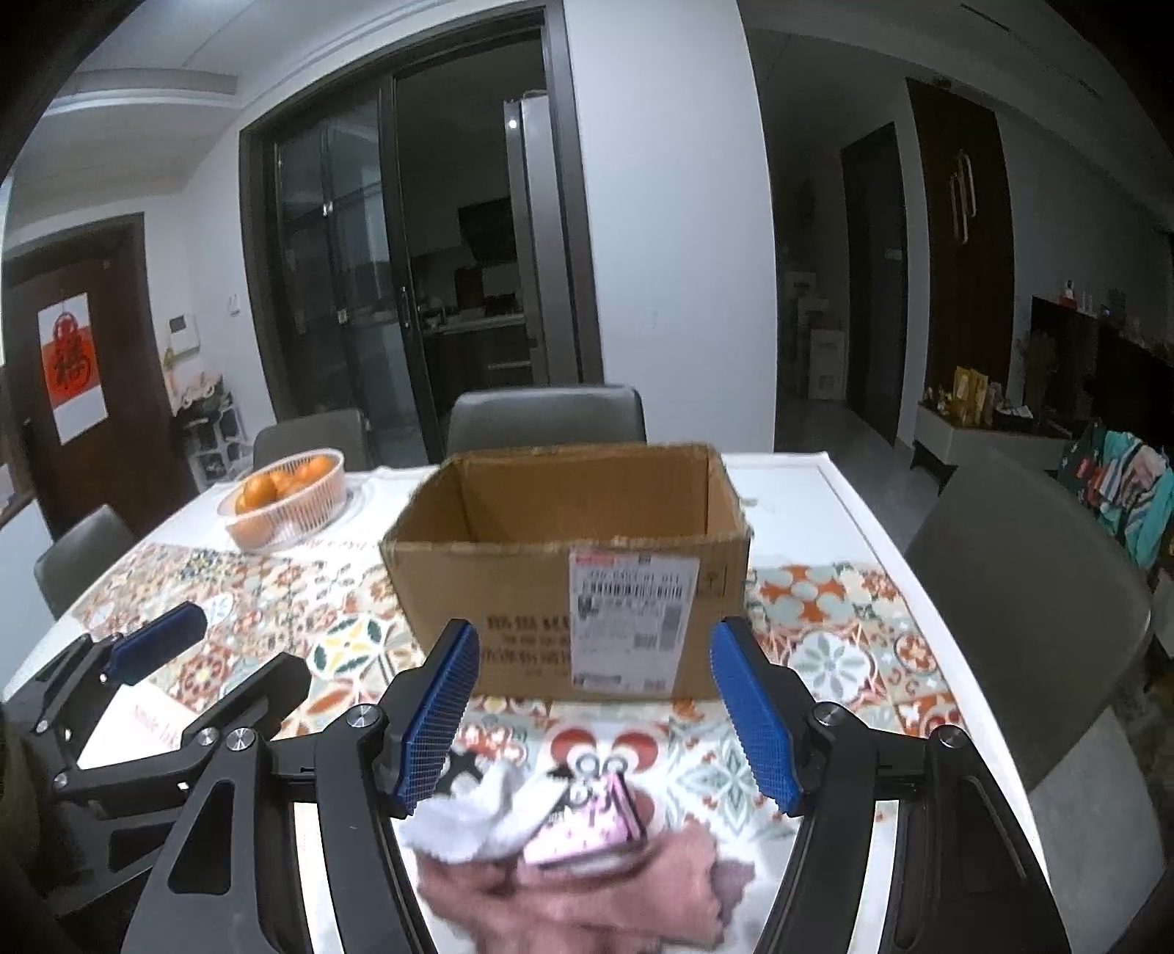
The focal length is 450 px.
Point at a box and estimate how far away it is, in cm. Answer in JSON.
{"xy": [532, 525], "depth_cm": 41.4}
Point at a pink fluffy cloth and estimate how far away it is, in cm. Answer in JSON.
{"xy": [670, 882], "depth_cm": 18.4}
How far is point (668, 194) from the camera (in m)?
1.143
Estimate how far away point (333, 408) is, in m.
1.799
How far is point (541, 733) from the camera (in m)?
0.303
